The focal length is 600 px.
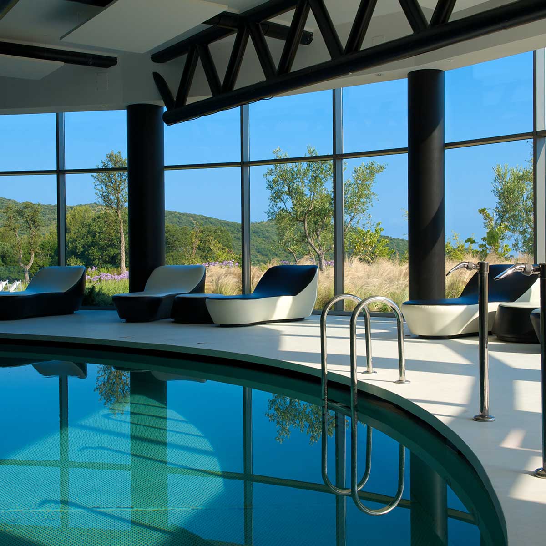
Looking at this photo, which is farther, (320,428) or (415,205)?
(415,205)

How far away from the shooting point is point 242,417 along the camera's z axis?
4.36 metres

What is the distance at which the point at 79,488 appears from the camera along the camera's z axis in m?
2.94

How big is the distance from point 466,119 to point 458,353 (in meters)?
4.91

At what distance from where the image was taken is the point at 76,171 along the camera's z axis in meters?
11.6

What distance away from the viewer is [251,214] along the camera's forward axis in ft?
36.2

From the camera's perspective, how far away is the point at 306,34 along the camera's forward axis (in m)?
8.26

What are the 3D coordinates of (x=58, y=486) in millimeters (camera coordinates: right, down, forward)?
(-1061, 1055, 2990)

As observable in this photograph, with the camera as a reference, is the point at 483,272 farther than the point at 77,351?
No

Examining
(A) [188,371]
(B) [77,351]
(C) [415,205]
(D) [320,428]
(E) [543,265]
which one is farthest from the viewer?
(C) [415,205]

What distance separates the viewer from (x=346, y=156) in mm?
10219

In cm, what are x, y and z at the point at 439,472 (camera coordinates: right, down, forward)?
(86, 102, 310)

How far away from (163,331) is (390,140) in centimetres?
497

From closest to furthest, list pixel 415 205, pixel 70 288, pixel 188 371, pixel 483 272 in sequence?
pixel 483 272
pixel 188 371
pixel 415 205
pixel 70 288

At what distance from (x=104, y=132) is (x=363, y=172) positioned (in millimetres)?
5111

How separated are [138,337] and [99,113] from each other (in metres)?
6.23

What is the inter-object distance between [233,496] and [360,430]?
50.1 inches

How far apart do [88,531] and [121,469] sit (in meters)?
0.74

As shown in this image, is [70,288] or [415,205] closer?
[415,205]

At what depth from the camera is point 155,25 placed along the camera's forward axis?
6.96 m

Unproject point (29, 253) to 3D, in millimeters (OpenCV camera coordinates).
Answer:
(-4797, -390, 11922)

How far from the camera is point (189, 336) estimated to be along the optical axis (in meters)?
7.23

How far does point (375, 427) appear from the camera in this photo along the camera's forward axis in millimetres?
3914
